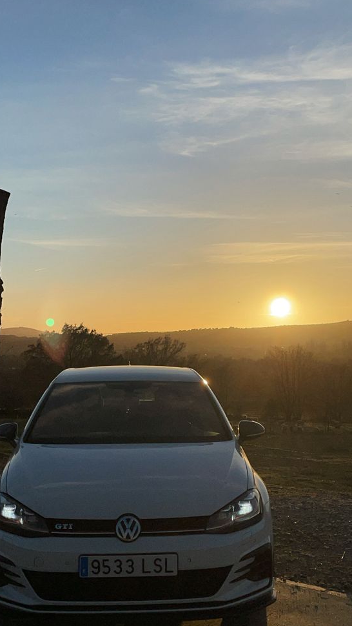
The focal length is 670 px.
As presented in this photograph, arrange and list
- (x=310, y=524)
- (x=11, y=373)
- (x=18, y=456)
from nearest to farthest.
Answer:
(x=18, y=456) < (x=310, y=524) < (x=11, y=373)

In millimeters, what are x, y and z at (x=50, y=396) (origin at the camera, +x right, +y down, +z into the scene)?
(-975, 651, 5175)

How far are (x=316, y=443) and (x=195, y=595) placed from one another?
103 feet

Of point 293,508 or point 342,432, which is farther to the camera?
point 342,432

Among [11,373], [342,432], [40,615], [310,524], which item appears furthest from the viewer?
[11,373]

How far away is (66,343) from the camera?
43.4m

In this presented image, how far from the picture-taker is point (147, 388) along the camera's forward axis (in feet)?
17.4

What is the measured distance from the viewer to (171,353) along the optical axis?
4441 centimetres

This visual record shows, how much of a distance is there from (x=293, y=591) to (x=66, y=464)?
1.76m

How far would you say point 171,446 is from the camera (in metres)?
4.38

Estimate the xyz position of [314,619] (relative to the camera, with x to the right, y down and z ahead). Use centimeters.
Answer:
(83, 183, 398)

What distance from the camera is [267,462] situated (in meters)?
23.2

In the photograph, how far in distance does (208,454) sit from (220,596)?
3.20 ft

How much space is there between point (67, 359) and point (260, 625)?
39.2m

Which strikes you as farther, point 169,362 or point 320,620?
point 169,362

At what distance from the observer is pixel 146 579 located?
3.38 meters

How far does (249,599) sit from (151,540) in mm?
620

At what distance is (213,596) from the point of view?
3.45 metres

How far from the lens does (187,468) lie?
156 inches

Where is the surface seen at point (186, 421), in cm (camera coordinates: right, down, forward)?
(8, 79, 486)

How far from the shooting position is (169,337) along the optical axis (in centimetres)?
4714

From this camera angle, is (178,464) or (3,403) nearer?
(178,464)

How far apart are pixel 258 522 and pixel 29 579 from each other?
1.26m
